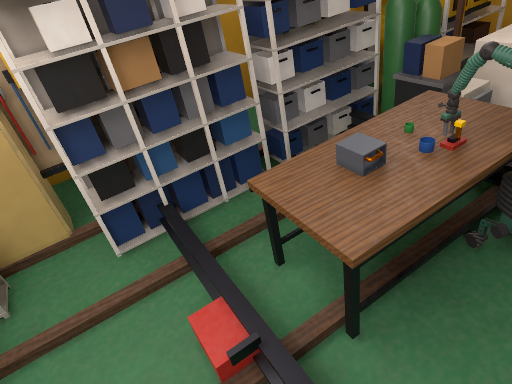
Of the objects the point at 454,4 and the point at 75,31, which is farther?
the point at 454,4

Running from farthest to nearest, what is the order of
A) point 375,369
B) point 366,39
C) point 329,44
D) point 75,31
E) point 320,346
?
1. point 366,39
2. point 329,44
3. point 75,31
4. point 320,346
5. point 375,369

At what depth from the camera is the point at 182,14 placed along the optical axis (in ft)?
8.673

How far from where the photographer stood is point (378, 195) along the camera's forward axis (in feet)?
6.340

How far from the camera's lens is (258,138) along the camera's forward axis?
3.404m

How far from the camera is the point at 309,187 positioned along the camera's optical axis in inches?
82.90

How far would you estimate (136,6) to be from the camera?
2459 millimetres

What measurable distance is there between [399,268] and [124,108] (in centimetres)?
228.5

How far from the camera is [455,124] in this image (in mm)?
2114

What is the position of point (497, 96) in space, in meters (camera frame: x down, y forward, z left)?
(-0.918, 3.324, -2.321)

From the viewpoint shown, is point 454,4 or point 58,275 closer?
point 58,275

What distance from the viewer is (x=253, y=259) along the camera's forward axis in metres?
2.775

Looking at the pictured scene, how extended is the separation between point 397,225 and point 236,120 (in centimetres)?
195.2

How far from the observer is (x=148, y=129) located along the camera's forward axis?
2.990 meters

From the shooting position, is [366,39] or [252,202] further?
[366,39]

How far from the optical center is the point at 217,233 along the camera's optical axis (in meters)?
3.110

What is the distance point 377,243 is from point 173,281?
1.703m

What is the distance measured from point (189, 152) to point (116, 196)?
0.733 m

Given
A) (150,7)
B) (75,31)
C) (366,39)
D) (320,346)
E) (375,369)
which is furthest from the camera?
(366,39)

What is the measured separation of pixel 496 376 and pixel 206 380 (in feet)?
5.163

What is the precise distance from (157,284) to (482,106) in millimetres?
2778

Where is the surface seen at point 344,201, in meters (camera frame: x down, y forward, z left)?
(0.053, 1.941, -0.497)

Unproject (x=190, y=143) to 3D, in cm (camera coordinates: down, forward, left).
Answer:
(-43.3, 308.8, 58.5)
